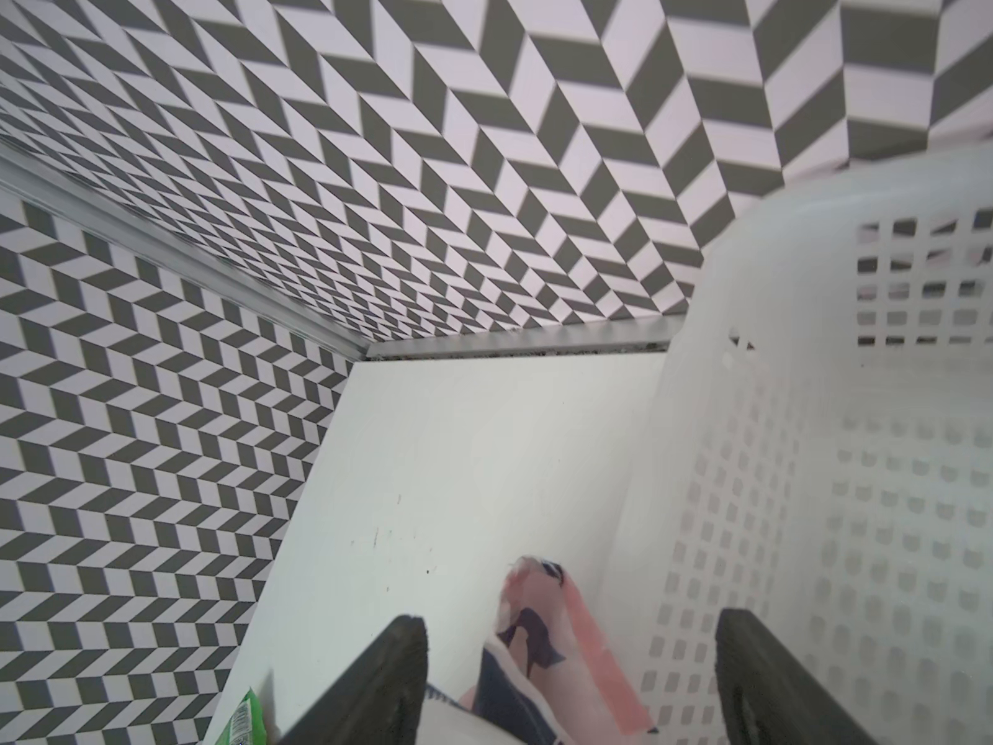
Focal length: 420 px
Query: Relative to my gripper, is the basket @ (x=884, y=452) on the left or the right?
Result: My answer: right.
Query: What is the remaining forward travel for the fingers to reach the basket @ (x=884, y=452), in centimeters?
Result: 10cm along the approach axis.
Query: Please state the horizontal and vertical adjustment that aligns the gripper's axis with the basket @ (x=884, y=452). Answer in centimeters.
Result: Move 16cm to the right and 3cm down.
